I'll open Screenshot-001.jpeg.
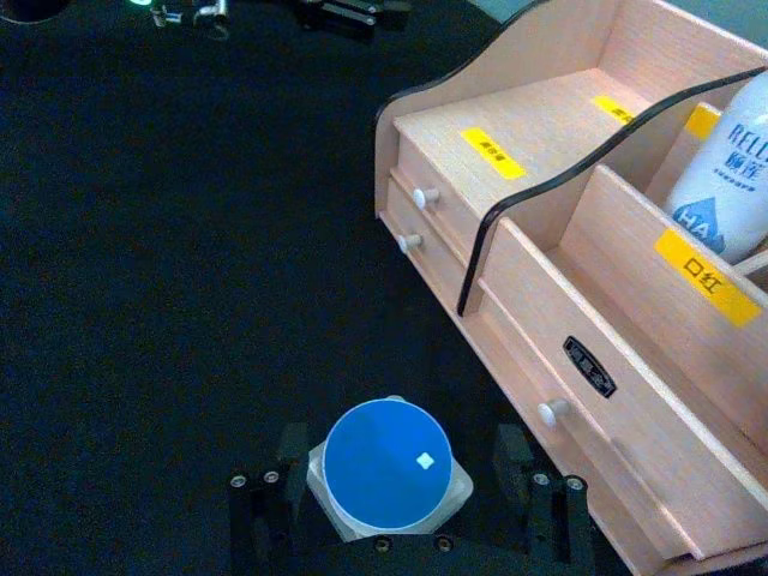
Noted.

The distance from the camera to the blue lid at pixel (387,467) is 8 inches.
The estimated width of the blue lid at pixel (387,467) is 2 inches.
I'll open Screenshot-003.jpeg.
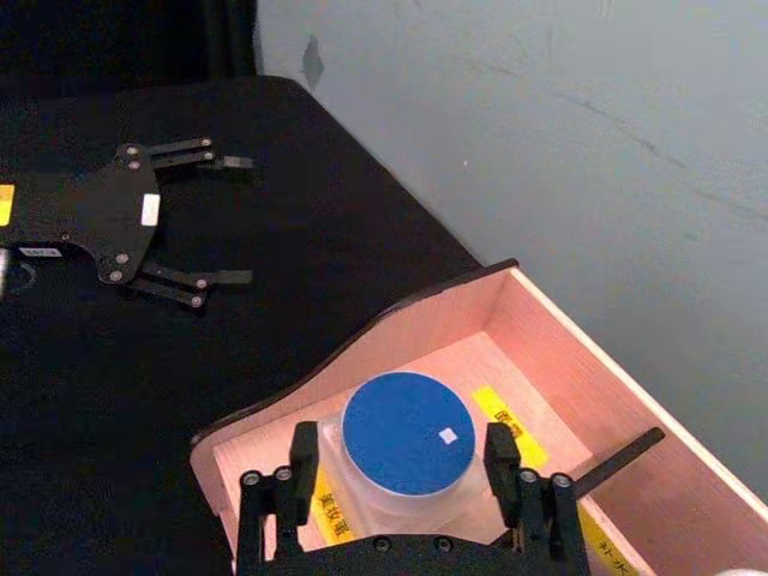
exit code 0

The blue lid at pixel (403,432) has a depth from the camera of 7 inches.
